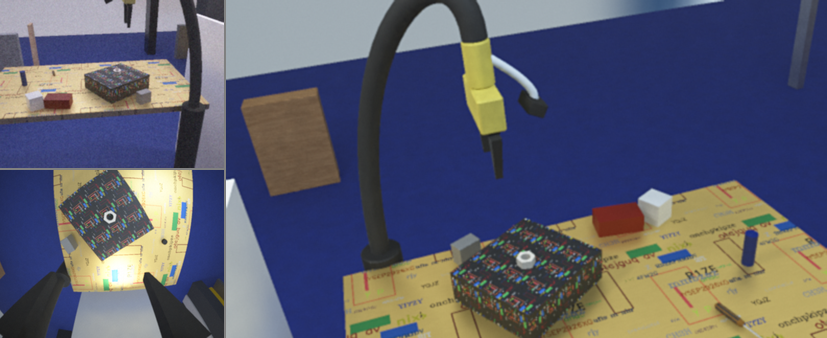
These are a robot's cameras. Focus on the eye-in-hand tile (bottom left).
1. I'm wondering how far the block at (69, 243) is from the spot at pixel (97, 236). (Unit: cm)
Between the spot at pixel (97, 236) and the block at (69, 243), the distance is 11.0 centimeters.
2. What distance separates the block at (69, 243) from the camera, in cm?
The block at (69, 243) sits 35.8 centimeters from the camera.
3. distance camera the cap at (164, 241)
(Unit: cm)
The z-distance from the camera to the cap at (164, 241) is 40.4 centimeters.
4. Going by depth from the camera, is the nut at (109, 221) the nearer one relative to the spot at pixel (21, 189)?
Yes.
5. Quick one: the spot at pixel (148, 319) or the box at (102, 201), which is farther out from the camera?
Between the box at (102, 201) and the spot at pixel (148, 319), the greater distance from the camera belongs to the spot at pixel (148, 319).
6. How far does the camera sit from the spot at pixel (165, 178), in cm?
In camera coordinates, the spot at pixel (165, 178) has a depth of 30.7 centimeters.
